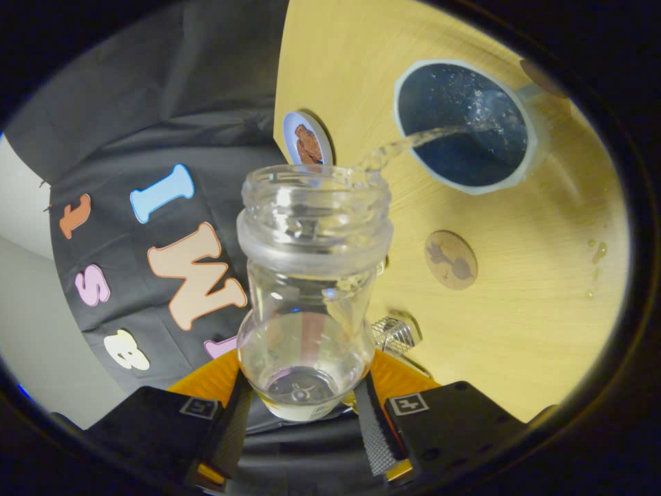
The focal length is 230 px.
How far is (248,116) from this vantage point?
630 mm

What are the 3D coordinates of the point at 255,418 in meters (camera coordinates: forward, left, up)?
(0.584, 0.263, -0.750)

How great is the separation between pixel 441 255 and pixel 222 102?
837 mm

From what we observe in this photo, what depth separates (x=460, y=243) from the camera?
203 millimetres

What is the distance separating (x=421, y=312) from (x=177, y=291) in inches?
27.21

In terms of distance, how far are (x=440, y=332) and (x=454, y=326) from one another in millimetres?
44

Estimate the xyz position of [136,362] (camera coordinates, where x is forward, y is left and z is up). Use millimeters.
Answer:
(517, 748, -517)

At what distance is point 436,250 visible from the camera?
24.7 centimetres

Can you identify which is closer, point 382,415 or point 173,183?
point 382,415

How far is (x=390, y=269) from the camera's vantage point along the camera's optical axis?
369mm

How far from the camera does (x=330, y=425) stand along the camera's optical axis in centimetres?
58.8

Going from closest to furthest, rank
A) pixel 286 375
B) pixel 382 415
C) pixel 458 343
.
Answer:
pixel 382 415 < pixel 286 375 < pixel 458 343

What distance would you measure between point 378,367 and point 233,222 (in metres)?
0.654

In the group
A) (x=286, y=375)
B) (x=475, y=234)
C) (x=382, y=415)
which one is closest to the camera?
(x=382, y=415)

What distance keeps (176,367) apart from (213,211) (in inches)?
26.03

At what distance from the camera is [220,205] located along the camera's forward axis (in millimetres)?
639

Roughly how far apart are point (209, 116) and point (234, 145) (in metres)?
0.173

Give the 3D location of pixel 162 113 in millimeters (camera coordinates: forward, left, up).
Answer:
(452, 532, 532)

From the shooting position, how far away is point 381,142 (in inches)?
9.09

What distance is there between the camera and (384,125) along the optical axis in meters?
0.205

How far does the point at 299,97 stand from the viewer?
313 millimetres

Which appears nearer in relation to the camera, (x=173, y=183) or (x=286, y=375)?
(x=286, y=375)

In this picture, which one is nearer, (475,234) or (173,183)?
(475,234)
